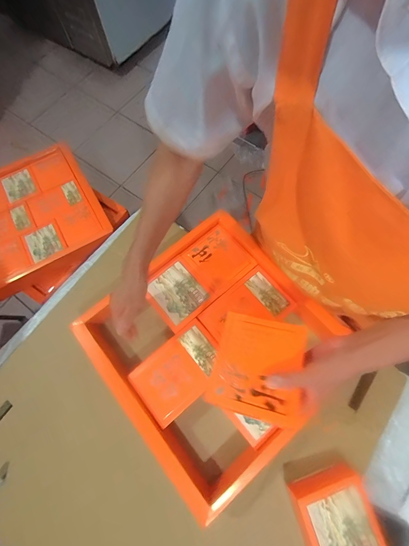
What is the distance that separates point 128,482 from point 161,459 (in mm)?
64

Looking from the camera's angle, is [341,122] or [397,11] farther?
[341,122]

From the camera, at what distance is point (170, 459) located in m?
0.437

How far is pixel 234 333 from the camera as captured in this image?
371 mm

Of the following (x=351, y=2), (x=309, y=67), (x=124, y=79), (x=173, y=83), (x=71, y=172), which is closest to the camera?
(x=351, y=2)

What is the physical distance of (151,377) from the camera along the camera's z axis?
485mm

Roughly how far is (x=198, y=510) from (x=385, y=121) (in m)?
0.528

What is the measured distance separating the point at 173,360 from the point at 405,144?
45.1 centimetres

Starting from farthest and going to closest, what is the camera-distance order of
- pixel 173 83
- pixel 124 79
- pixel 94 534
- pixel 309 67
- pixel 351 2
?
1. pixel 124 79
2. pixel 94 534
3. pixel 173 83
4. pixel 309 67
5. pixel 351 2

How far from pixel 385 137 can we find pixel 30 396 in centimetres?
67.1

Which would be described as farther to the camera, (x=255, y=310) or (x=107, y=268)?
(x=107, y=268)

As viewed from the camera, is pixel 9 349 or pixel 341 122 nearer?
pixel 341 122

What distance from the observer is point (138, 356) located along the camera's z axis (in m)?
0.542

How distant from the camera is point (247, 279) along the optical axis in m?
0.541

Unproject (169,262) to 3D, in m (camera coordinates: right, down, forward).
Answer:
(-0.073, -0.022, 0.551)

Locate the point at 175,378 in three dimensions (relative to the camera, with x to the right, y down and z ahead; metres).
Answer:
(-0.054, 0.195, 0.483)

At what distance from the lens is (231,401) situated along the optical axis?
1.078 feet

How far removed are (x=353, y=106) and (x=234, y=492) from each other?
1.689ft

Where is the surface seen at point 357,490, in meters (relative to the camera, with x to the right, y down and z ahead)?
(0.250, 0.354, 0.427)

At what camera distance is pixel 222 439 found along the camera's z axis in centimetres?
49.2

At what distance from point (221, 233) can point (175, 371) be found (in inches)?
11.70

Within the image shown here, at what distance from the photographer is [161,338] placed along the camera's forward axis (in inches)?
21.90

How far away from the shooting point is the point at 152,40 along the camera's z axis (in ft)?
6.404
